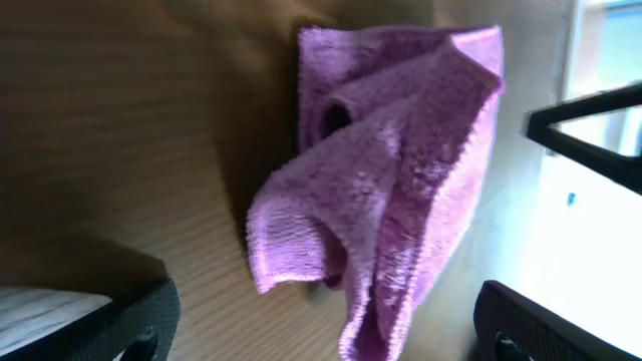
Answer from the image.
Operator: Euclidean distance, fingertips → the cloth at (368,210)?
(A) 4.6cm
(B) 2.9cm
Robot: (B)
